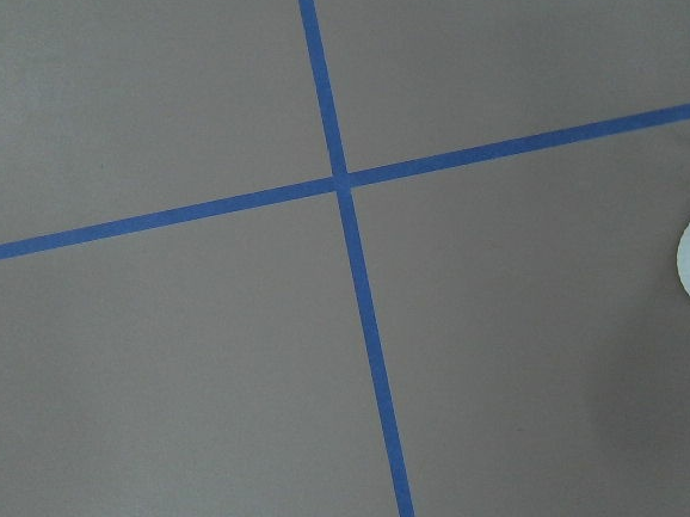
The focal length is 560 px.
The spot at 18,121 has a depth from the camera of 383mm.
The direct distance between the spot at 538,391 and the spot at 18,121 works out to 394mm.
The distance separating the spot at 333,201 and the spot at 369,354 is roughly 104mm.
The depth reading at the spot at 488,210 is 364mm.
